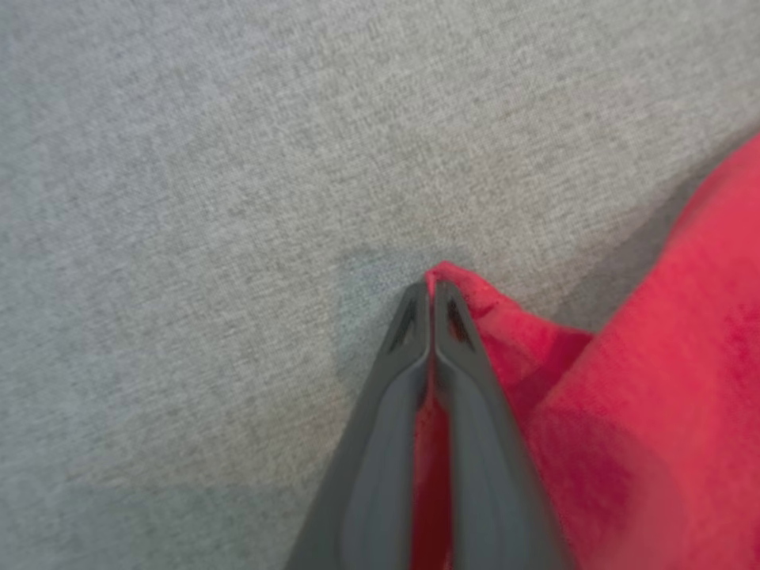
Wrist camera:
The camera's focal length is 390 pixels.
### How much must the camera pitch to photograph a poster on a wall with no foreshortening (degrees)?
83

